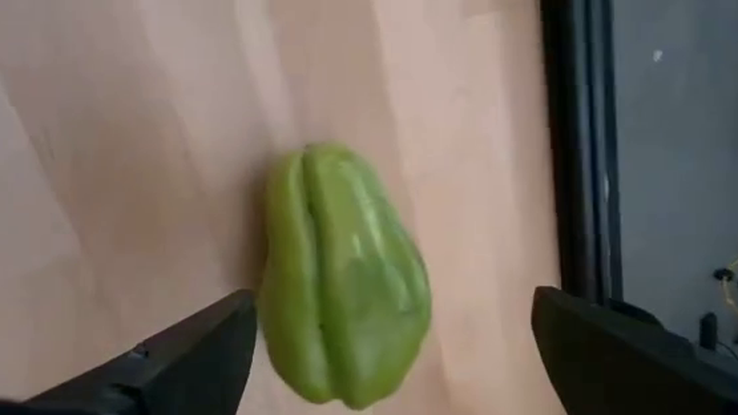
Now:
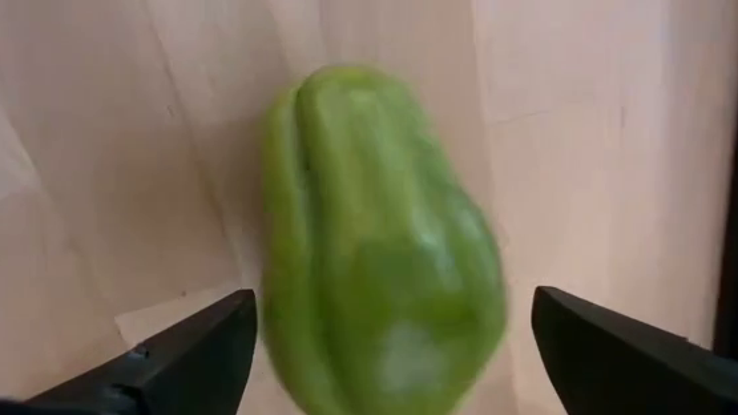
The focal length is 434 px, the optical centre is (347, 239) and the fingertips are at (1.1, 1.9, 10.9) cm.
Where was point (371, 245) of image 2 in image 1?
[354, 260]
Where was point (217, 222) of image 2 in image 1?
[215, 243]
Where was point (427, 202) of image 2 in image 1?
[385, 233]
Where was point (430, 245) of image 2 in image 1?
[390, 261]
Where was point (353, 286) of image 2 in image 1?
[344, 289]
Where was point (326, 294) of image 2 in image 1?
[325, 295]
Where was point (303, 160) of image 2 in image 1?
[309, 208]
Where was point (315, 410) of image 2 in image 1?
[309, 390]
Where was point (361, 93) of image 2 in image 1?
[345, 164]
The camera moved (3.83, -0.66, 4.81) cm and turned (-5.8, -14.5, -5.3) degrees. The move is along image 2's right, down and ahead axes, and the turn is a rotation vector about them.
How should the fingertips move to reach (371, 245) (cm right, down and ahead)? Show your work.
Same point in image 1: (354, 260)
Lens distortion: small
Without the rotation = (354, 260) rotated by (5.8, 14.5, 5.3) degrees = (467, 222)
Parallax in x = 467 - 371 = 96 px
Pixels from centre = 467 - 347 = 120 px
Depth = (focal length * move right - pixels from centre * move ahead) / parallax = (434 * 3.83 - 120 * 4.81) / 96 = (1662.22 - 577.2) / 96 = 1085.02 / 96 = 11.3 cm
Right of the camera = (x - centre x) * depth / focal length = (371 - 347) * 11.3 / 434 = 0.6 cm
Down from the camera = (y - centre y) * depth / focal length = (245 - 239) * 11.3 / 434 = 0.2 cm
From the fingertips = (right, down, depth) - fingertips = (0.6, 0.2, 11.3) - (1.1, 1.9, 10.9) = (-0.5, -1.7, 0.4) cm
Between the fingers? maybe
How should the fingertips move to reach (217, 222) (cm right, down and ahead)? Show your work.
Same point in image 1: (215, 243)
Lens distortion: small
Without the rotation = (215, 243) rotated by (5.8, 14.5, 5.3) degrees = (330, 193)
Parallax in x = 330 - 217 = 113 px
Pixels from centre = 330 - 347 = -17 px
Depth = (focal length * move right - pixels from centre * move ahead) / parallax = (434 * 3.83 - (-17) * 4.81) / 113 = (1662.22 - (-81.77)) / 113 = 1743.99 / 113 = 15.4 cm
Right of the camera = (x - centre x) * depth / focal length = (217 - 347) * 15.4 / 434 = -4.6 cm
Down from the camera = (y - centre y) * depth / focal length = (222 - 239) * 15.4 / 434 = -0.6 cm
From the fingertips = (right, down, depth) - fingertips = (-4.6, -0.6, 15.4) - (1.1, 1.9, 10.9) = (-5.7, -2.5, 4.5) cm
Between the fingers? no
